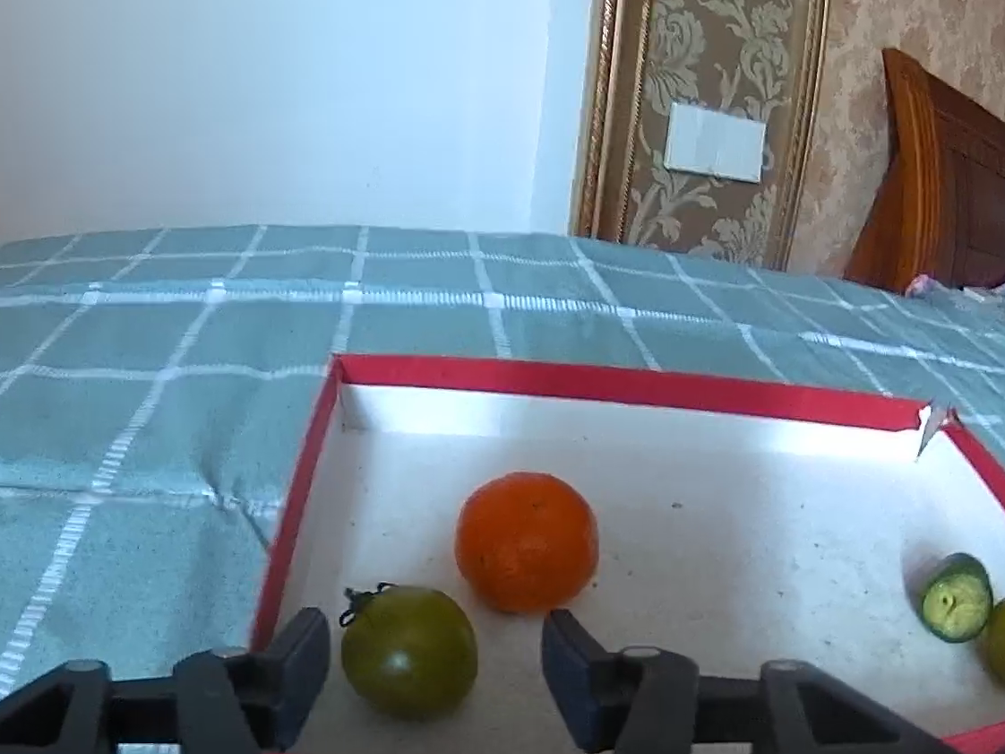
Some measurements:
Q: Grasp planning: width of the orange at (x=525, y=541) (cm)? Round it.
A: 4 cm
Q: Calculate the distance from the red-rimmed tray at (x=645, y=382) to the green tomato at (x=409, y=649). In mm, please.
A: 180 mm
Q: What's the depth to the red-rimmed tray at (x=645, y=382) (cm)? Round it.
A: 28 cm
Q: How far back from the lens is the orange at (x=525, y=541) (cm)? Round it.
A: 19 cm
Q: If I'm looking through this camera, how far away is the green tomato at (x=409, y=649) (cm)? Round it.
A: 15 cm
